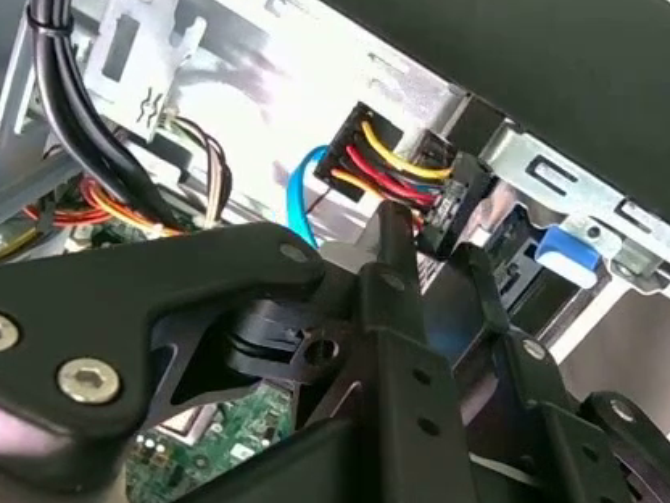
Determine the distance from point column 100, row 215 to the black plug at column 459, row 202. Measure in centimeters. Around 21.3 cm, point to point.
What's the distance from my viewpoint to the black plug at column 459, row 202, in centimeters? Looks like 15.3 cm.
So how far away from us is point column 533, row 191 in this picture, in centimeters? 15.0 cm or so.
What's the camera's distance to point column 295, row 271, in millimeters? Maybe 111 mm.
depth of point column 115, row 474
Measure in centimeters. It's about 7.1 cm away.
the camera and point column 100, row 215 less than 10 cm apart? No
